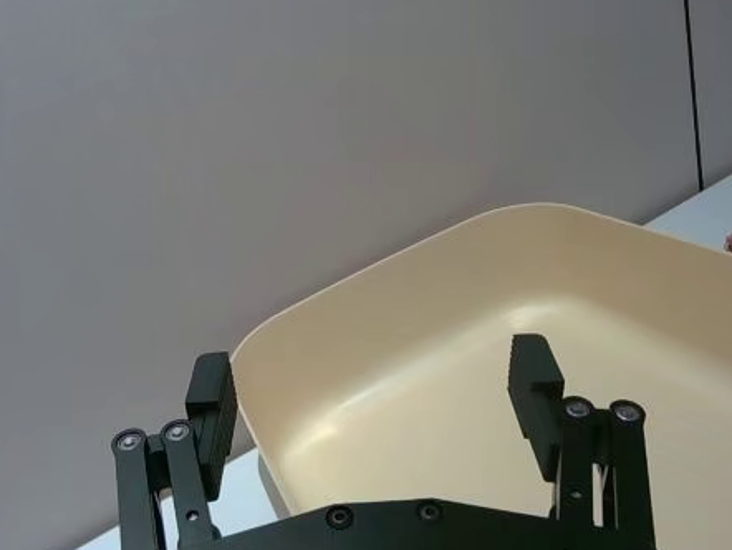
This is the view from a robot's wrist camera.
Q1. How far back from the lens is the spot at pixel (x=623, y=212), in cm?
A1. Maybe 53.4 cm.

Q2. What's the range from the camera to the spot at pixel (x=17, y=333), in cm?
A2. 33.9 cm.

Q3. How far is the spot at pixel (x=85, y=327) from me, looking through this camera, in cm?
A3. Estimated at 35.6 cm.

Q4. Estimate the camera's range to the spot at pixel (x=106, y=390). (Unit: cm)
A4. The camera is 37.3 cm from the spot at pixel (x=106, y=390).

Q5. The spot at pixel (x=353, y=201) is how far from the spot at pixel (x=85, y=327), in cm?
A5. Somewhere around 17.4 cm.

